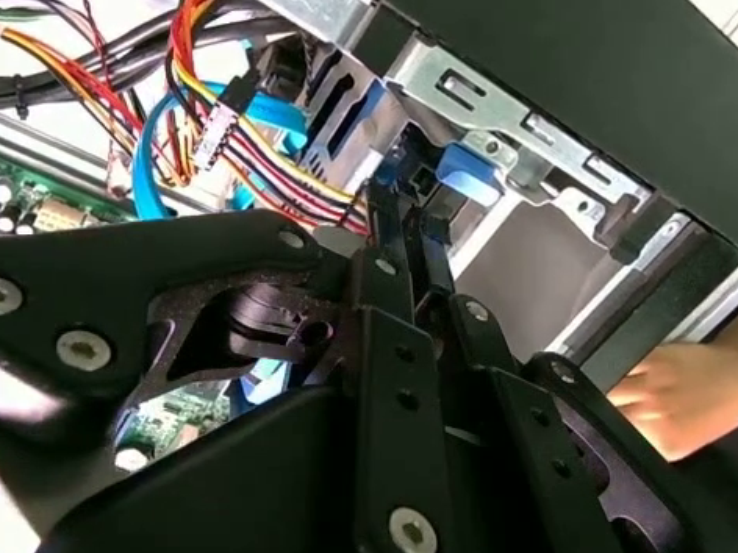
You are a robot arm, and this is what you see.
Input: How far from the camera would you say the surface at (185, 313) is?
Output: 9.4 cm
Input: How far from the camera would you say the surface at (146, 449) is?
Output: 39.4 cm
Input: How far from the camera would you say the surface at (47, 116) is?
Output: 27.8 cm
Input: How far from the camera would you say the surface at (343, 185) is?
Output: 17.7 cm
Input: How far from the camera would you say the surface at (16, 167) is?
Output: 27.9 cm
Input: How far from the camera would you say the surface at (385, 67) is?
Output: 13.3 cm
